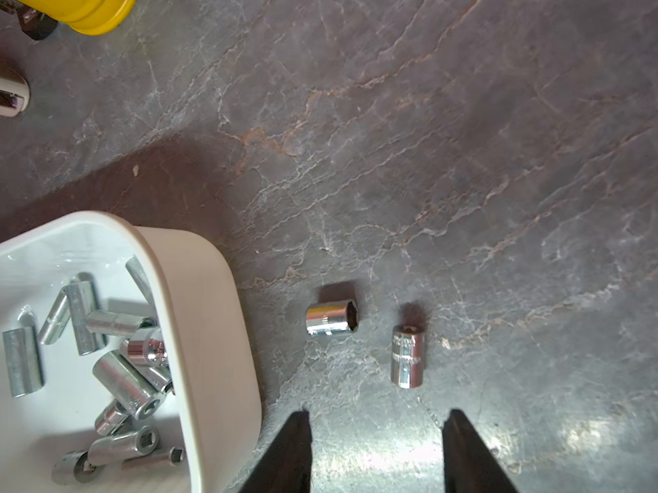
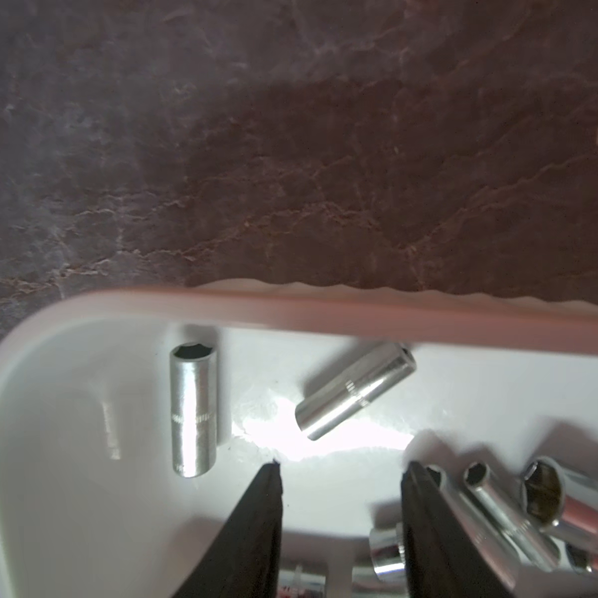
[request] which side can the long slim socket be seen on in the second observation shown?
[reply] right
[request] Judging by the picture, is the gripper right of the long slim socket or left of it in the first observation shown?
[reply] right
